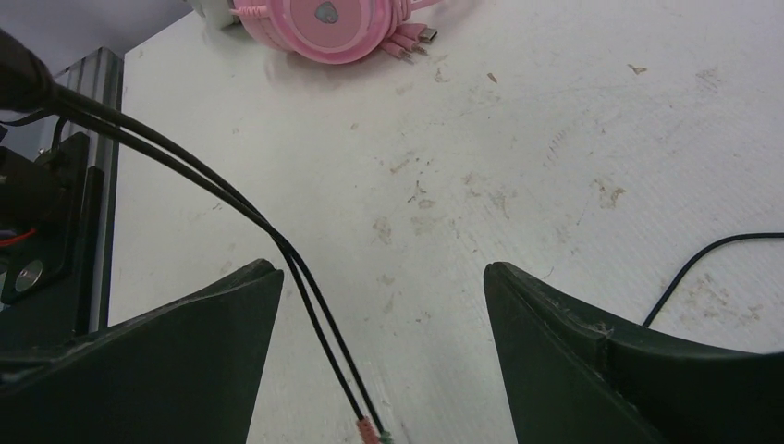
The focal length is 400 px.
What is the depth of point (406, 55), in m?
0.336
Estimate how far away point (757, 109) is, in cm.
21.6
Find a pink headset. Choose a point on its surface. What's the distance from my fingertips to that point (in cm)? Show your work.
Where the fingertips would meet: pixel (380, 270), depth ≈ 14.9 cm
Pink headset: pixel (333, 30), depth ≈ 31.0 cm
Forward = object depth − fingertip depth = 31.0 − 14.9 = 16.1 cm
Right of the fingertips ≈ -4.0 cm
Down from the fingertips ≈ -16.6 cm
Distance = √(forward² + right² + down²) = √(16.1² + (-4.0)² + (-16.6)²) = 23.5 cm
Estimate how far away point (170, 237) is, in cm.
33.1
